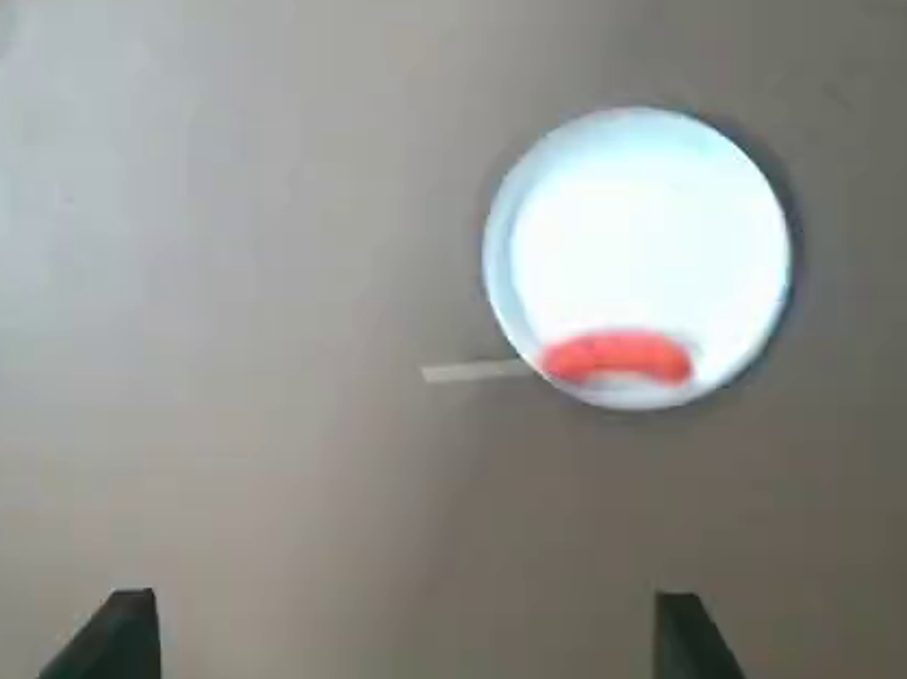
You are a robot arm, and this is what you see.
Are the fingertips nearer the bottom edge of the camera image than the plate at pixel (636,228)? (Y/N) Y.
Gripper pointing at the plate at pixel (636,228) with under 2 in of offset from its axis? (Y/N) N
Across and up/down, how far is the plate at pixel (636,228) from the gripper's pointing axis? Right: 12.0 cm, up: 5.9 cm.
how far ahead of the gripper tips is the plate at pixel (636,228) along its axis Approximately 38.6 cm.
